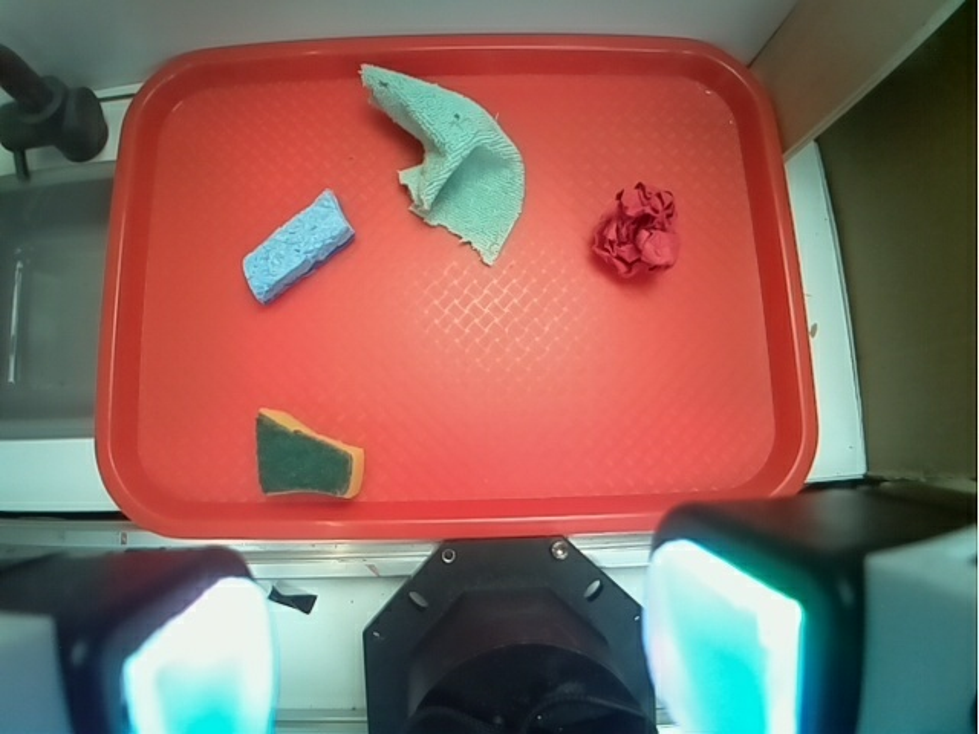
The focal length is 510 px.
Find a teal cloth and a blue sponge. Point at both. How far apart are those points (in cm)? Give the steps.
Teal cloth: pixel (461, 161), depth ≈ 27.6 cm
Blue sponge: pixel (299, 246), depth ≈ 27.4 cm
Gap across the image ≈ 10.1 cm
Depth gap = 27.6 − 27.4 = 0.2 cm
Distance = √(gap across the image² + depth gap²) = √(10.1² + 0.2²) = 10.1 cm
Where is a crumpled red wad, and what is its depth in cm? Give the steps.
Pixel: (638, 230)
Edges: (630, 189), (637, 276)
Apparent span = √((637 − 630)² + (276 − 189)²) = 87 px
Physical span ≈ 4.7 cm
Distance = focal length × physical span / apparent span = 510 × 4.7 / 87 = 27.6 cm
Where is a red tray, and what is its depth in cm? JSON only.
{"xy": [461, 513], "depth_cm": 26.9}
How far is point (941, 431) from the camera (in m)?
0.254
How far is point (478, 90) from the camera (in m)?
0.308
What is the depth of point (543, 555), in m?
0.256
